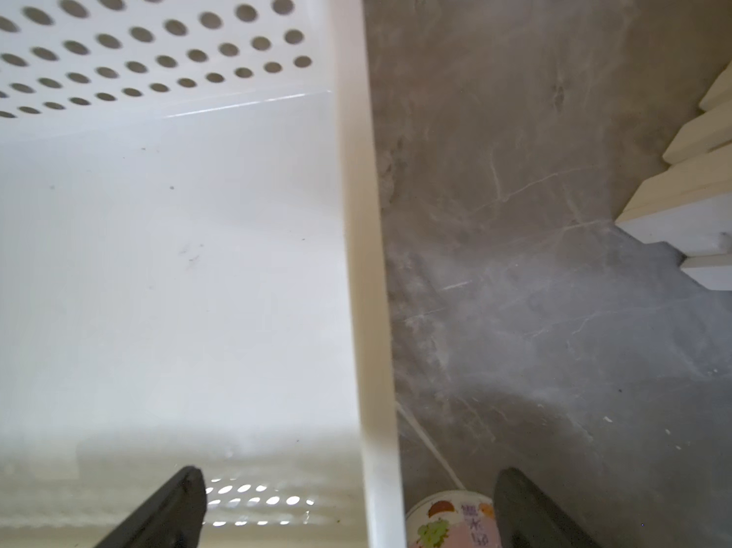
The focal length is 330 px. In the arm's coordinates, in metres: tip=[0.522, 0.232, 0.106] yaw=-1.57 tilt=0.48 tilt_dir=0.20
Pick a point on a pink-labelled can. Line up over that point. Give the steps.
Pink-labelled can: at (453, 541)
Spot straight below the gripper: (358, 394)
Gap right in the picture ≈ 0.044 m
Gap up in the picture ≈ -0.049 m
Picture right, in the arm's axes = (cos(yaw), sin(yaw)) = (cos(-1.57), sin(-1.57)) = (0.001, -1.000)
Picture up, in the arm's axes = (-sin(yaw), cos(yaw)) = (1.000, 0.001)
Move = gap right · picture right + gap up · picture up = 0.044 · (0.001, -1.000) + (-0.049) · (1.000, 0.001) = (-0.049, -0.044) m
Goal = tip + move = (0.522, 0.232) + (-0.049, -0.044) = (0.473, 0.188) m
Length of the move = √((-0.049)² + (-0.044)²) = 0.066 m
Lined up already (within 0.02 m)? 0.066 ≥ 0.02, so no
